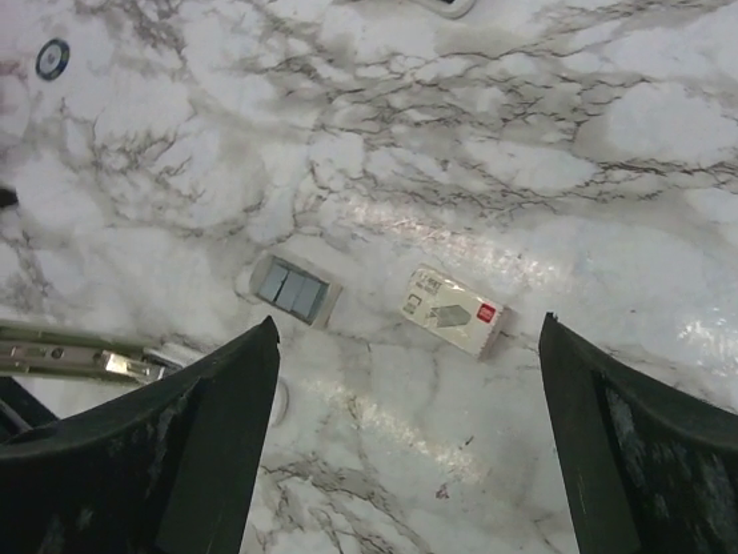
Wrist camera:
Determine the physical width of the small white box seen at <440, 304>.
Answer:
Best guess: 0.029 meters.
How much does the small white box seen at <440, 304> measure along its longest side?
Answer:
Roughly 0.053 meters at its longest.
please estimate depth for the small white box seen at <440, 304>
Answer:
Estimated at 0.278 meters.
